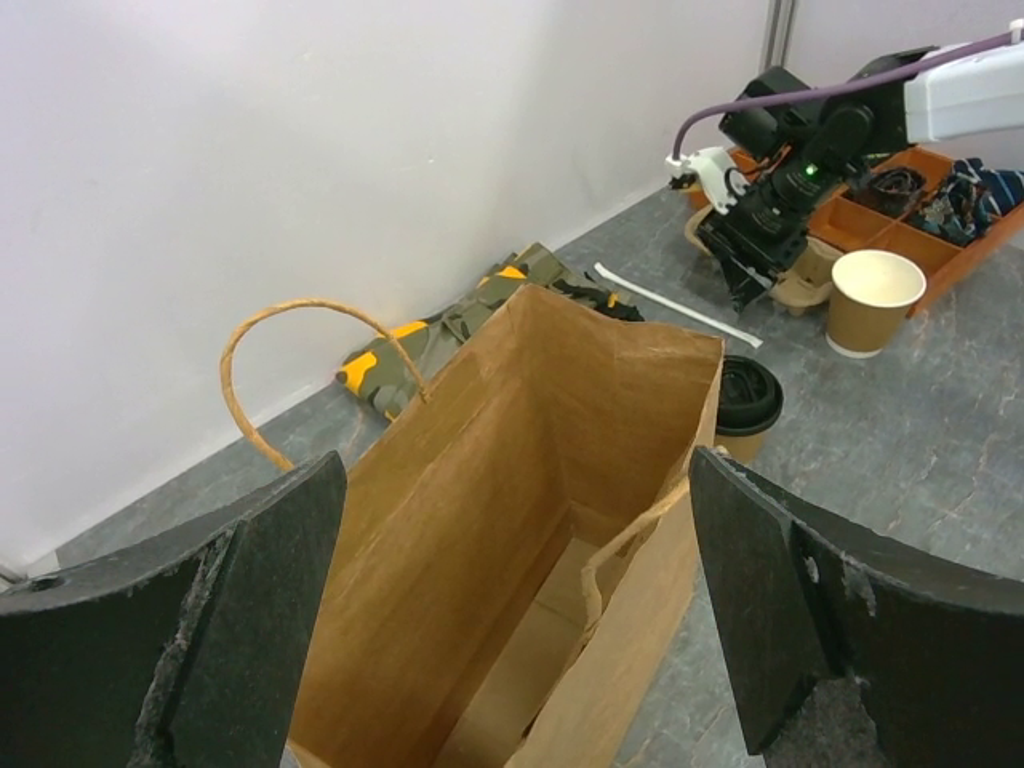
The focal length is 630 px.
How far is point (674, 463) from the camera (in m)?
0.41
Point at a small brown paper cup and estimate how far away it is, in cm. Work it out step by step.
Location: (880, 284)
Edge pixels: (871, 356), (882, 251)
Size in the image = √((882 − 871)² + (356 − 251)²) = 106 px
True size ≈ 11.3 cm
Distance = focal length × true size / size in the image = 630 × 11.3 / 106 = 67.2 cm
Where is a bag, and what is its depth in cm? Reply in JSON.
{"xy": [509, 588], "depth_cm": 50.1}
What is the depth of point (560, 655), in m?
0.53
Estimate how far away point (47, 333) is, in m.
0.56
